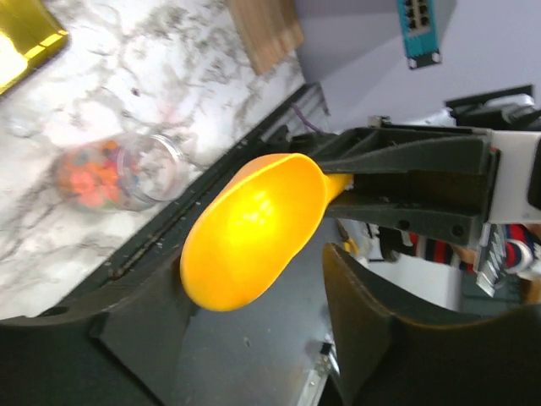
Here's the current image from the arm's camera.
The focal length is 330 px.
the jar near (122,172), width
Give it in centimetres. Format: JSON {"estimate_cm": 6.8}
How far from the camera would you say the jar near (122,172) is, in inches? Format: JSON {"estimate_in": 10.7}
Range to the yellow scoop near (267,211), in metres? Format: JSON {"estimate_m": 0.183}
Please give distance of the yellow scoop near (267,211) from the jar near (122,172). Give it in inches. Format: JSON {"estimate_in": 6.0}
